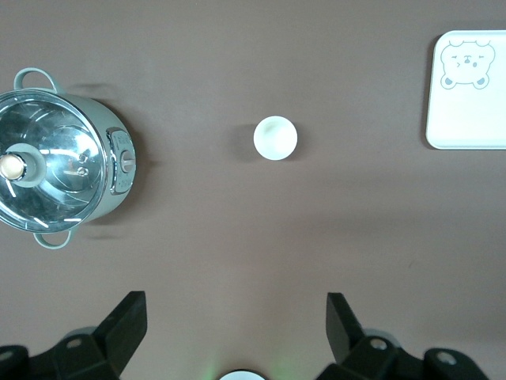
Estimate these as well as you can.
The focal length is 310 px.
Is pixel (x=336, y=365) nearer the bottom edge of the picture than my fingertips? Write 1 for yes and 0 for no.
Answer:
1.
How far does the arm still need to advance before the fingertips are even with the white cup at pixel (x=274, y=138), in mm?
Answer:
Estimated 416 millimeters.
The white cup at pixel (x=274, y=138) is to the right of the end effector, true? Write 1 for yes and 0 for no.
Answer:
1
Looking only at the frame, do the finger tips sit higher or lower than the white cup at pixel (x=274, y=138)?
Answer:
The finger tips are lower in the frame.
